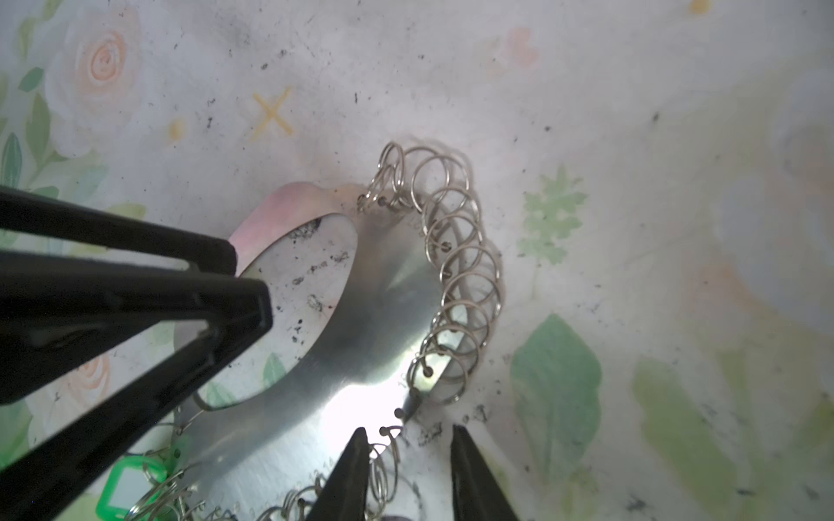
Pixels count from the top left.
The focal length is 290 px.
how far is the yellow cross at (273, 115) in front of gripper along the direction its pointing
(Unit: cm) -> 10.5
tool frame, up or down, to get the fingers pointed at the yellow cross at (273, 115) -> up
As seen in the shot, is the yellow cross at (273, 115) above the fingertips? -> yes
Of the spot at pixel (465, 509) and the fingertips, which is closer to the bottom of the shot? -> the spot at pixel (465, 509)
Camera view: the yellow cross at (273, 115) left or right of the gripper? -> left
